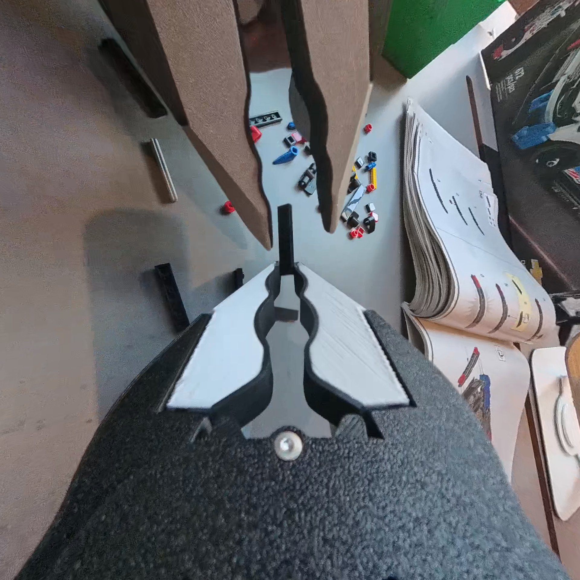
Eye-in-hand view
camera to the spot at (67, 210) distance pls
Answer:
5.0 in
How far away does the spot at (532, 299) sit from the point where this was shot?
Answer:
10.2 in
Say the depth of the spot at (81, 392).
Answer:
4.7 in
I'd like the distance from the camera to the spot at (544, 494).
Answer:
12.6 in
Could you check if the spot at (1, 291) is closer to the camera than 3 in? Return a boolean.
Answer:
false
distance camera the spot at (139, 233)
Answer:
5.6 in
